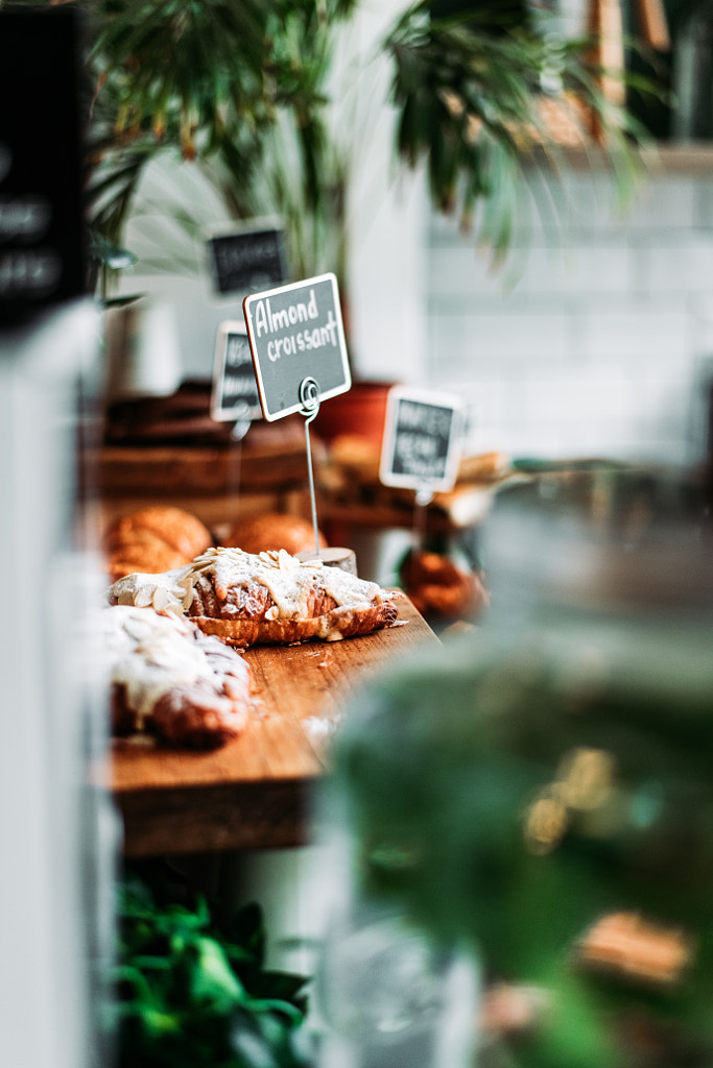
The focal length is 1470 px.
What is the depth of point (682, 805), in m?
0.497
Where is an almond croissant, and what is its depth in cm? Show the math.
Position in the image: (263, 597)
Endpoints: (112, 586), (396, 608)
Size in pixels = √((396 − 112)² + (608 − 586)²) = 285 px
True size ≈ 16.0 cm
Distance = focal length × true size / size in pixels = 1470 × 16.0 / 285 = 82.5 cm
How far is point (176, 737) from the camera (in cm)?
74.4
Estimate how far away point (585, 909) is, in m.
0.508
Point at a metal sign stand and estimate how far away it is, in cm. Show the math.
Position in the image: (310, 414)
Endpoints: (308, 379), (316, 558)
Size in pixels = √((316 − 308)² + (558 − 379)²) = 179 px
True size ≈ 10.3 cm
Distance = focal length × true size / size in pixels = 1470 × 10.3 / 179 = 84.6 cm
